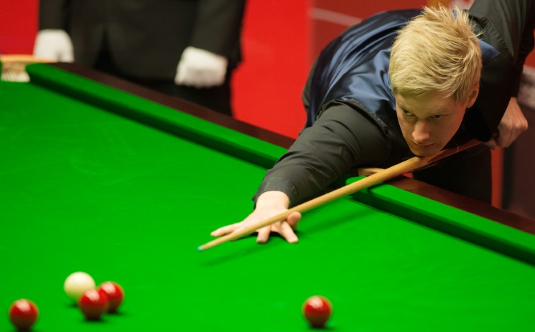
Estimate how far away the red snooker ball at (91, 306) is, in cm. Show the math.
Opposite edges: (92, 289), (92, 320)
Actual span: about 5.7 cm
Span in pixels = 320 - 289 = 31 px
Focal length: about 3230 px
Distance from the camera = focal length * actual span / span in pixels = 3230 * 5.7 / 31 = 593.9 cm
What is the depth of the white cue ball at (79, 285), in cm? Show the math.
Opposite edges: (66, 294), (90, 275)
Actual span: about 5.6 cm
Span in pixels = sqrt((90 - 66)^2 + (294 - 275)^2) = 31 px
Distance from the camera = focal length * actual span / span in pixels = 3230 * 5.6 / 31 = 583.5 cm
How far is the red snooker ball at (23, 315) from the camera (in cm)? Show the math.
Opposite edges: (23, 298), (23, 331)
Actual span: about 6.0 cm
Span in pixels = 331 - 298 = 33 px
Distance from the camera = focal length * actual span / span in pixels = 3230 * 6.0 / 33 = 587.3 cm
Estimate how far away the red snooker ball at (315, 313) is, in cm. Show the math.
Opposite edges: (317, 295), (317, 327)
Actual span: about 5.9 cm
Span in pixels = 327 - 295 = 32 px
Distance from the camera = focal length * actual span / span in pixels = 3230 * 5.9 / 32 = 595.5 cm
